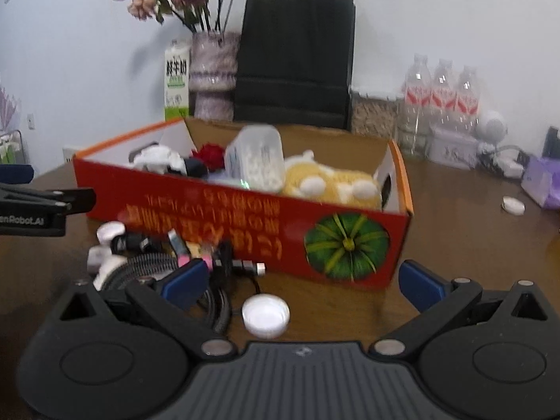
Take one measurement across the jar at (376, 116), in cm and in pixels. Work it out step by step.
Actual size ~ 9.9 cm
Edge pixels: (351, 112), (396, 120)
Size in pixels = sqrt((396 - 351)**2 + (120 - 112)**2) = 46 px
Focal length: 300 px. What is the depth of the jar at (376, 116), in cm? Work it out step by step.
Depth = focal length * actual size / size in pixels = 300 * 9.9 / 46 = 64.6 cm
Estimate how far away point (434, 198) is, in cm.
39.9
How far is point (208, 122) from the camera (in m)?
0.44
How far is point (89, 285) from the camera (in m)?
0.07
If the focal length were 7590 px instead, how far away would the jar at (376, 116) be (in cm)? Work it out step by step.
Depth = focal length * actual size / size in pixels = 7590 * 9.9 / 46 = 1633.5 cm
